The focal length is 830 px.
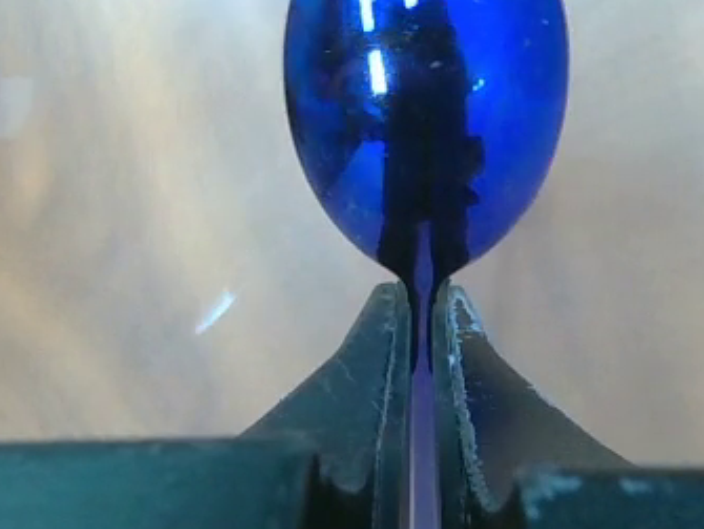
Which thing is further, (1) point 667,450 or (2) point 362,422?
(1) point 667,450

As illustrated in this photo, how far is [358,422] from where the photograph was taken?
88mm

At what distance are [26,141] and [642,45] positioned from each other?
0.559 feet

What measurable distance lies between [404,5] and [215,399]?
17.4 centimetres

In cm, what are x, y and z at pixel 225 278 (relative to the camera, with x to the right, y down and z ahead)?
(-3.6, 0.4, 24.6)

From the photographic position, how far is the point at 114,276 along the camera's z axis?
250mm

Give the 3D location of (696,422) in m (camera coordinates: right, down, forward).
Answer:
(0.104, 0.048, 0.244)

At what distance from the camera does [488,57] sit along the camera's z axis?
0.116 metres

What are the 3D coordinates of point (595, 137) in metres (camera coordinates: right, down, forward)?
(0.065, -0.034, 0.215)

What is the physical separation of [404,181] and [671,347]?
0.148 meters

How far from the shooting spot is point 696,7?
0.653 feet

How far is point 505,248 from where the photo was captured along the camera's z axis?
0.230 meters

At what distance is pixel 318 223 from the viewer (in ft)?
0.772

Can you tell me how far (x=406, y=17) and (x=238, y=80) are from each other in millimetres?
117

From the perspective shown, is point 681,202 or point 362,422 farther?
point 681,202

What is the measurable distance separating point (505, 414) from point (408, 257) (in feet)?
0.134

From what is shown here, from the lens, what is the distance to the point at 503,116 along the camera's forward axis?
119 millimetres

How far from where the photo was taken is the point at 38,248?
250mm

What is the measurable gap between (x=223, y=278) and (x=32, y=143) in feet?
0.213

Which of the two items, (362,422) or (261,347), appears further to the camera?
(261,347)

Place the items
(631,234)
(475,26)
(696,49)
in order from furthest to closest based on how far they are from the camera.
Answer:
(631,234)
(696,49)
(475,26)

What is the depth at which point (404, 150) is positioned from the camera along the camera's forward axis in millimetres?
119

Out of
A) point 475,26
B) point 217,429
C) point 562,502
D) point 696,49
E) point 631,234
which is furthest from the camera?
point 217,429
